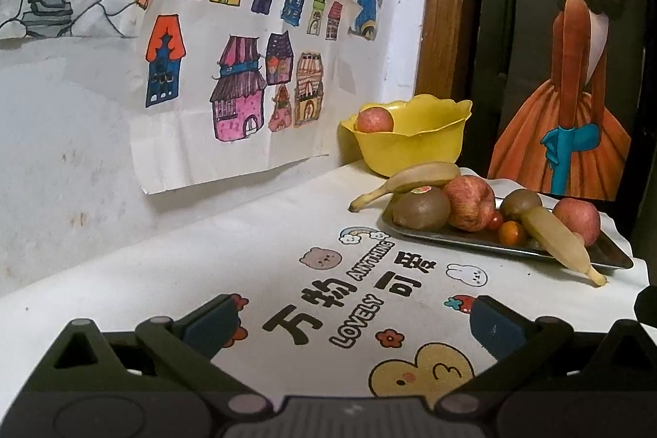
Q: Which way should I slide the picture under the crop box to centre the small orange @ [512, 233], left or right?
A: left
Q: Imagine wiping the image blank with a sideways stroke beginning at the left border. Does the small orange @ [512, 233] vanish ahead of the centre point?
A: no
